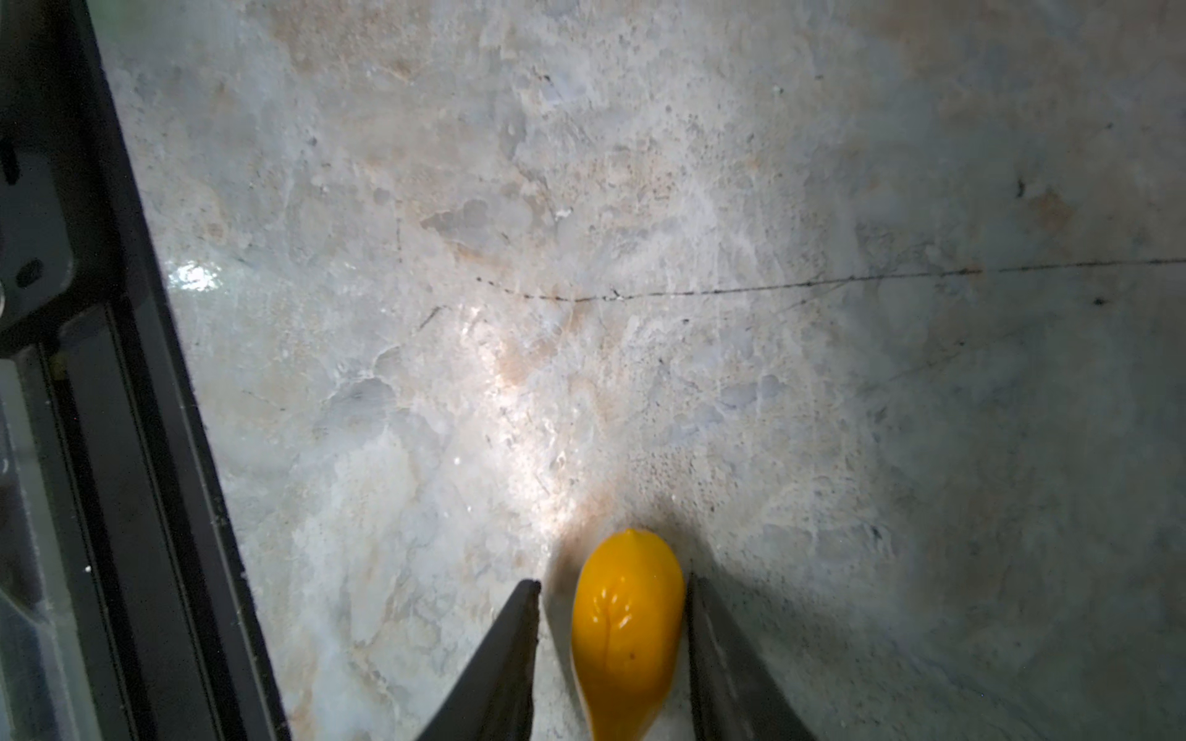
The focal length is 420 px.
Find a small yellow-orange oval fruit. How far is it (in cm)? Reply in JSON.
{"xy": [627, 608], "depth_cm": 8.1}
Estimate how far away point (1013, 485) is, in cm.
8.7
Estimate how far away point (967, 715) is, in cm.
8.7
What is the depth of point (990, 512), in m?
0.088
